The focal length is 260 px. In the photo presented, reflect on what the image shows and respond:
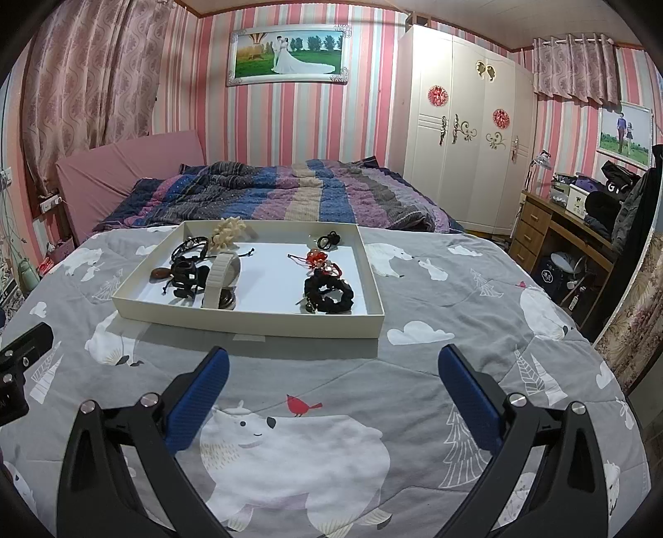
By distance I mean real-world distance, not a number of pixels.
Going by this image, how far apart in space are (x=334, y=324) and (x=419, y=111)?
7.744 feet

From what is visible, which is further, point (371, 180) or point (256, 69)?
point (256, 69)

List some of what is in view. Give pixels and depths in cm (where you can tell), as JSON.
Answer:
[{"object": "black scrunchie", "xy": [329, 294]}, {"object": "shallow white cardboard tray", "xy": [248, 320], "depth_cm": 24.3}, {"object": "grey bear-print quilt", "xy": [331, 372], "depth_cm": 22.5}]

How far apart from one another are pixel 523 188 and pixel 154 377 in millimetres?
3253

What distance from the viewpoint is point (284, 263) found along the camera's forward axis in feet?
1.24

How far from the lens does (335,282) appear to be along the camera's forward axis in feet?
1.03

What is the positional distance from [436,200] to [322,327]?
96.51 inches

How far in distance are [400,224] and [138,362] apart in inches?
42.73

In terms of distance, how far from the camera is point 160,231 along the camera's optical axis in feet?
1.48

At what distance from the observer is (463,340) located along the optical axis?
0.26 m

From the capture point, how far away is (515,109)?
5.722 ft

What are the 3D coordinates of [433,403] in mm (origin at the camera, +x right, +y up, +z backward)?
(92, -119, -195)

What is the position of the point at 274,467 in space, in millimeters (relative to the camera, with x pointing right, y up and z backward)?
(-42, -142, -142)

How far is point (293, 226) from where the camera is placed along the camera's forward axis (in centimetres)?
43.2

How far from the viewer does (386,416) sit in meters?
0.19

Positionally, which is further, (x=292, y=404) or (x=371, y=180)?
(x=371, y=180)

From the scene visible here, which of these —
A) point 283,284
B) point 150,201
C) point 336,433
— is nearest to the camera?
point 336,433

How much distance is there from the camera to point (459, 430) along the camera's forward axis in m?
0.17
